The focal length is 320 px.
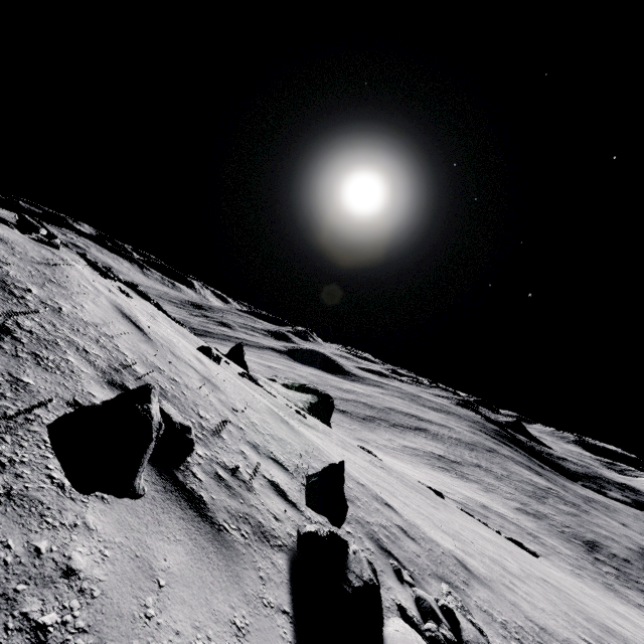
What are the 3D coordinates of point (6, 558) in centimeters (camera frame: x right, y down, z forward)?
(-147, 111, 150)

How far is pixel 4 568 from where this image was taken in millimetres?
1473

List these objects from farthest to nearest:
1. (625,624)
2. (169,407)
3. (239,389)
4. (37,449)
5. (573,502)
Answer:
(573,502), (625,624), (239,389), (169,407), (37,449)

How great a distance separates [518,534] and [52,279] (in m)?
38.6

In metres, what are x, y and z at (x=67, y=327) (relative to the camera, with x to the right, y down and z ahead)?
(-3.04, 0.07, 3.85)

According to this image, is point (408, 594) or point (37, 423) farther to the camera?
point (408, 594)

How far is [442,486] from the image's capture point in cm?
3541

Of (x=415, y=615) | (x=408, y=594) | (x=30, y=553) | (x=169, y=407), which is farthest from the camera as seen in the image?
(x=408, y=594)

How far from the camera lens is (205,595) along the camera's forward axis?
2125 millimetres

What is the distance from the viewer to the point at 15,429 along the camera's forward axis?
2.13m

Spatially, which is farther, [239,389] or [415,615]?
[239,389]

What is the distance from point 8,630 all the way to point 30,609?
0.33 feet

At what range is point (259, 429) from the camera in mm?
6473

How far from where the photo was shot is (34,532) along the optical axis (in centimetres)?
167

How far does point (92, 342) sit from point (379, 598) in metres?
4.73

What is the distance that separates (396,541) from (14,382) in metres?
6.59

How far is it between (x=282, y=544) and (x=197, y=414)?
2.12 meters

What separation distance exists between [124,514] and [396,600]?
393 centimetres

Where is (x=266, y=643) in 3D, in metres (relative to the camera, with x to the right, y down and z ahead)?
(-0.38, 2.17, 2.17)

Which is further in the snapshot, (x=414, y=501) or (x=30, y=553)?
(x=414, y=501)

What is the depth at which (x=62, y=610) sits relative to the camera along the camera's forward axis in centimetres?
150

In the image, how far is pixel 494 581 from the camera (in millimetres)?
8680

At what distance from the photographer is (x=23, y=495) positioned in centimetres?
178
